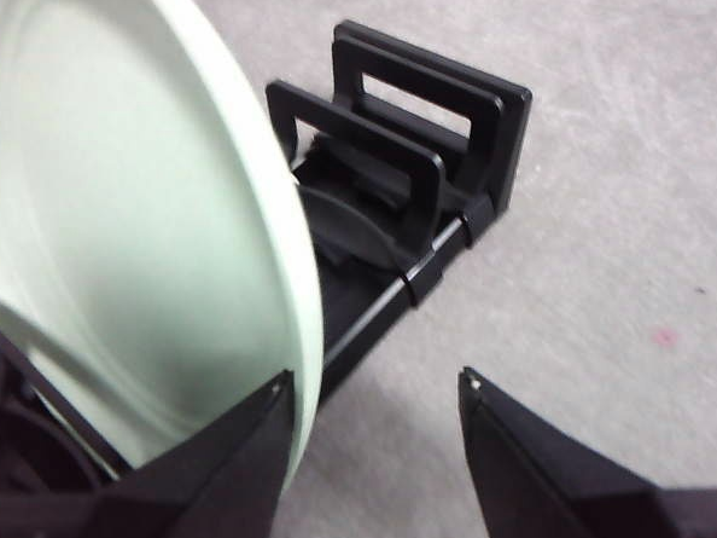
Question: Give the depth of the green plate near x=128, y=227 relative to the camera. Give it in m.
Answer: Somewhere near 0.175 m.

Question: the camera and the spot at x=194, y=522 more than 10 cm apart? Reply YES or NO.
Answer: NO

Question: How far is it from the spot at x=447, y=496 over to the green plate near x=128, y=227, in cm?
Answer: Around 15.8 cm, point to point.

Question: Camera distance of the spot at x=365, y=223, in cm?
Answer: Somewhere near 28.7 cm.

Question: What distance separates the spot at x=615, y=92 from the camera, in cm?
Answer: About 38.0 cm from the camera.

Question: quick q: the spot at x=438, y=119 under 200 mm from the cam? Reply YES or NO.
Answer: NO

